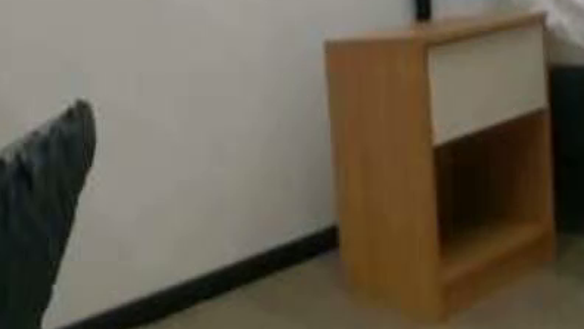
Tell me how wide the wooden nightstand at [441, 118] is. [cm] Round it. Probably around 47 centimeters.
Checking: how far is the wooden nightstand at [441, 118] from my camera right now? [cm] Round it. The wooden nightstand at [441, 118] sits about 135 centimeters away.
